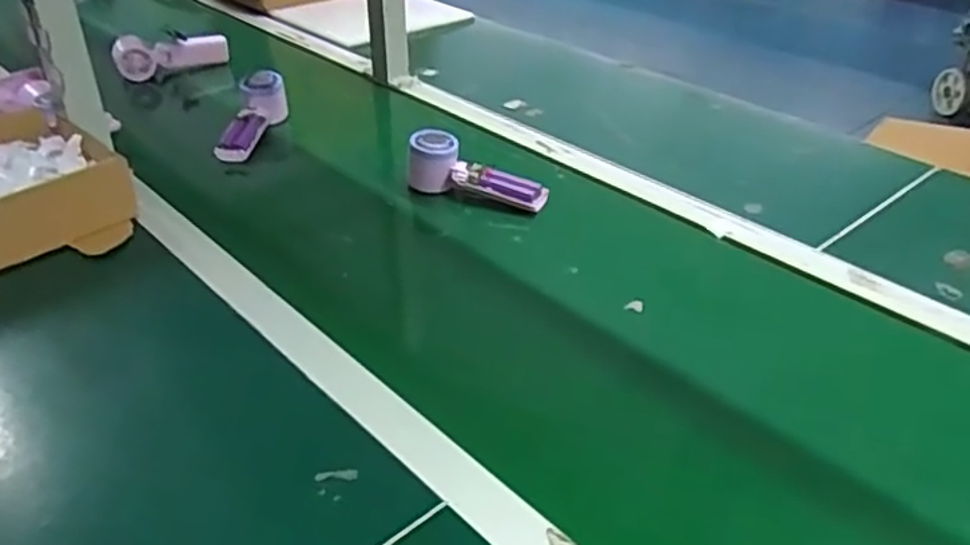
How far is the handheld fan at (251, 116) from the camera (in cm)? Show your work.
Opposite edges: (273, 69), (236, 163)
True size ≈ 12.9 cm
Size in the image = √((273 - 236)² + (163 - 69)²) = 101 px
Focal length ≈ 800 px
Distance from the camera = focal length × true size / size in the image = 800 × 12.9 / 101 = 102.2 cm
